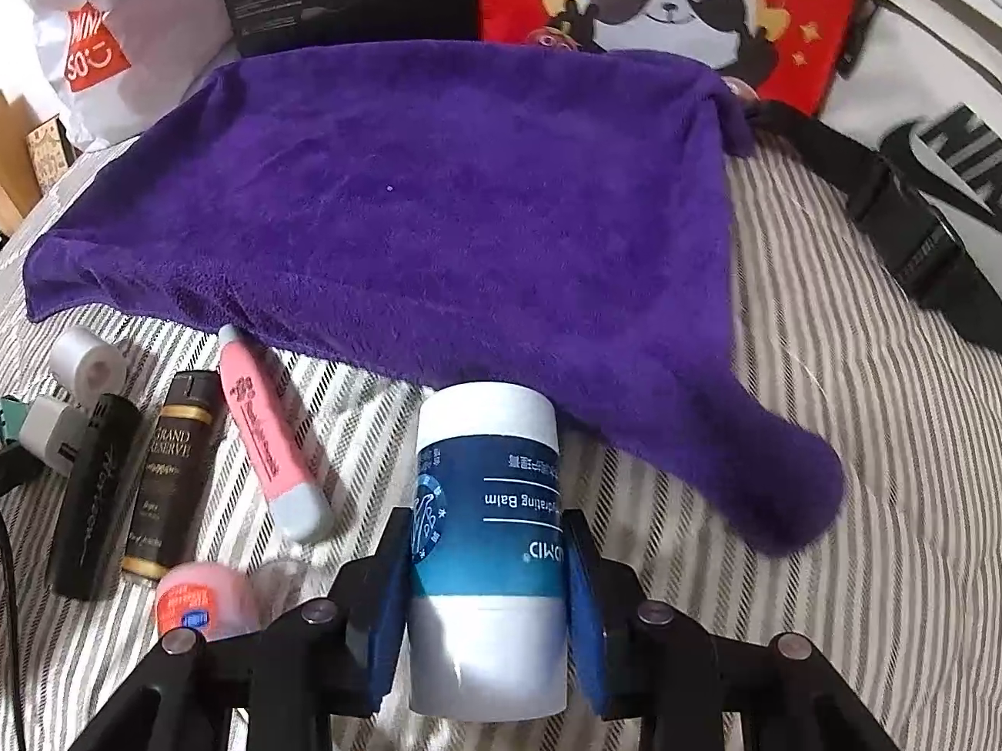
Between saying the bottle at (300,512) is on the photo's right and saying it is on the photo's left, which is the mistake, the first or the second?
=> The first
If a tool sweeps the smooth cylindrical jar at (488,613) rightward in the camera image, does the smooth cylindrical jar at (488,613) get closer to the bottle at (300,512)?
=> No
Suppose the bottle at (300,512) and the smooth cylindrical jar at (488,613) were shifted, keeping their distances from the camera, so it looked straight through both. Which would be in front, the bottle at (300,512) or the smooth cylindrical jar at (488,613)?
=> The smooth cylindrical jar
